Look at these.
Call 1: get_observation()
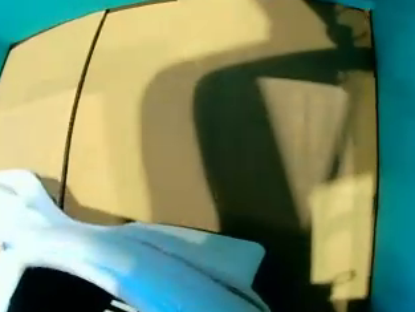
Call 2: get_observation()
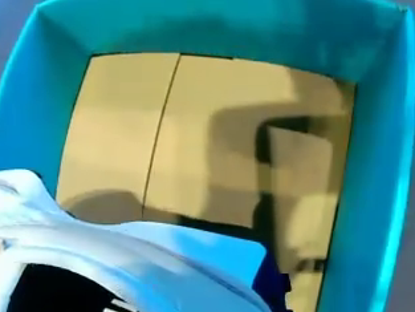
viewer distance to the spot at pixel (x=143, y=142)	32.8 cm
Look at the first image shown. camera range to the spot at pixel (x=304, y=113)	16.1 cm
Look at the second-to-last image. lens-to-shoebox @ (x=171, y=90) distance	18.3 cm
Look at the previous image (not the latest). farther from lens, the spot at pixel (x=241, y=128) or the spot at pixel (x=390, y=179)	the spot at pixel (x=241, y=128)
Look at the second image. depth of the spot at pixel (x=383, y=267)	13.1 cm
